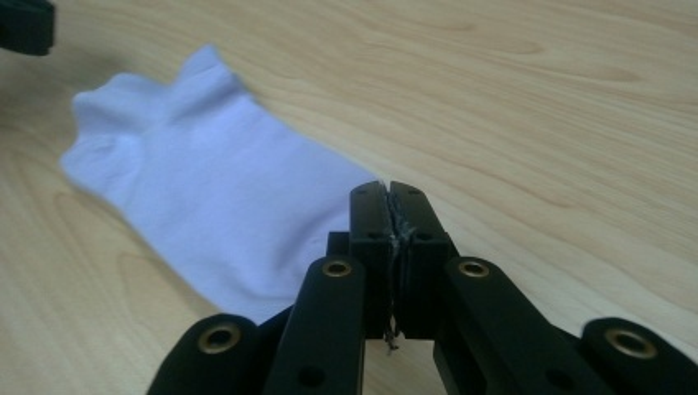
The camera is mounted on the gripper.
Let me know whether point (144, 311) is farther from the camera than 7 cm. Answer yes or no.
yes
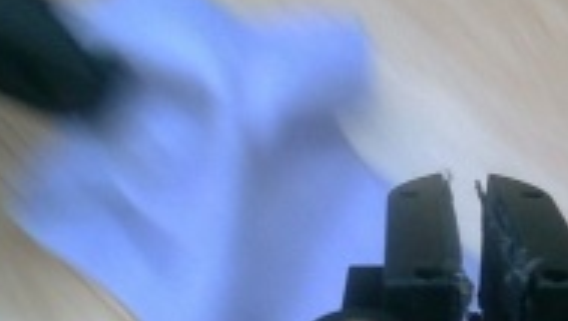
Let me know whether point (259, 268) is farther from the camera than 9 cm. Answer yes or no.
yes
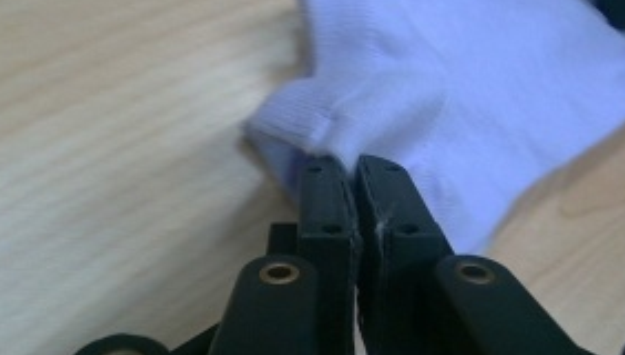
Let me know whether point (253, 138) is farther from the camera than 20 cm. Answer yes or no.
no
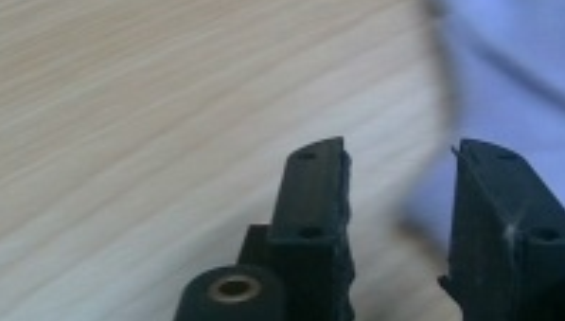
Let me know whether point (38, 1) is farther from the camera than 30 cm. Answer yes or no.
no
